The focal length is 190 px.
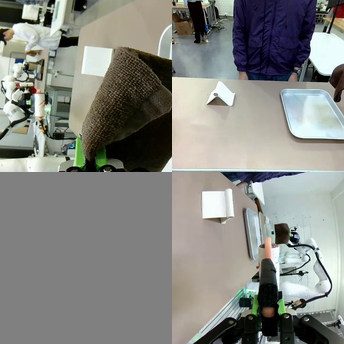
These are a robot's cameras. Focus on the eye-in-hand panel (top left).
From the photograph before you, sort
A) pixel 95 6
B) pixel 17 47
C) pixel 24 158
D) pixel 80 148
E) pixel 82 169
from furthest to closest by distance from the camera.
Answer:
pixel 17 47 → pixel 95 6 → pixel 24 158 → pixel 80 148 → pixel 82 169

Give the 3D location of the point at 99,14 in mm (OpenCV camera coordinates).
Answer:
(227, -1199, 3151)

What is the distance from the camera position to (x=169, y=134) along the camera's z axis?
0.483 ft

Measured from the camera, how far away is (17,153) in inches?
225.69

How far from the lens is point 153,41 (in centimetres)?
49.9

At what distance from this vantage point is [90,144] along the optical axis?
0.115m

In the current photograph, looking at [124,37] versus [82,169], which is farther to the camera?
[124,37]

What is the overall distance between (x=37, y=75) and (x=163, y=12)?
2242 mm

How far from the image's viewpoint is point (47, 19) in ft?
15.417

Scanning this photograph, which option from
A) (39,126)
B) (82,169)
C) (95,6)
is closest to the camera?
(82,169)

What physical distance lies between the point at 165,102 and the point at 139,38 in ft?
1.599

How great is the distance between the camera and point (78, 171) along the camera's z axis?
101 mm

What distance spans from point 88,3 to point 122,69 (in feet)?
13.161

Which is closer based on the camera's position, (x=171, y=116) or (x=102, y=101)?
(x=102, y=101)

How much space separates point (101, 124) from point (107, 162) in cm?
2.3

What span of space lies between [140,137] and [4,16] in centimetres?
633.3

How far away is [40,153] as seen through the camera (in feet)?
7.944

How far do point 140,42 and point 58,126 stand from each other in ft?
6.991

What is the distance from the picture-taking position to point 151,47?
508 mm

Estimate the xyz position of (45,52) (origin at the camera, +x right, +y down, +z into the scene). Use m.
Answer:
(-0.499, -0.415, 2.385)

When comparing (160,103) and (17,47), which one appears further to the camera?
(17,47)

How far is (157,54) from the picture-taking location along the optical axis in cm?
48.2

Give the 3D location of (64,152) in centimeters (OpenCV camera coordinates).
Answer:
(-29.1, 90.5, 255.9)
